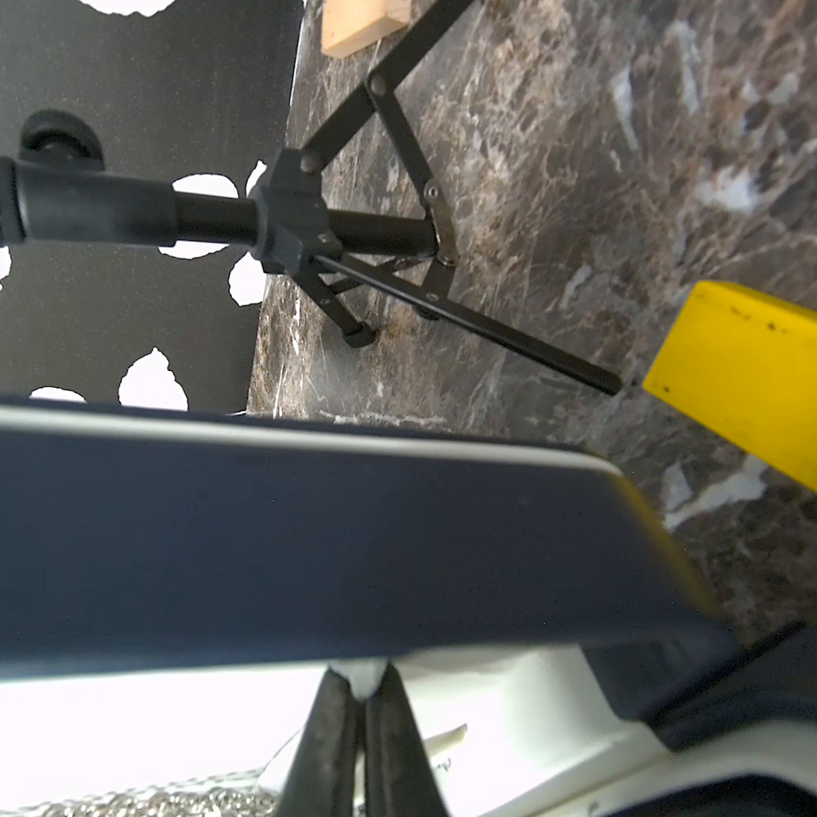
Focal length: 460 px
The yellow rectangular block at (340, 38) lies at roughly 25.3 cm from the camera.
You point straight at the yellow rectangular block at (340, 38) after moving 1.0 cm left and 15.1 cm up.
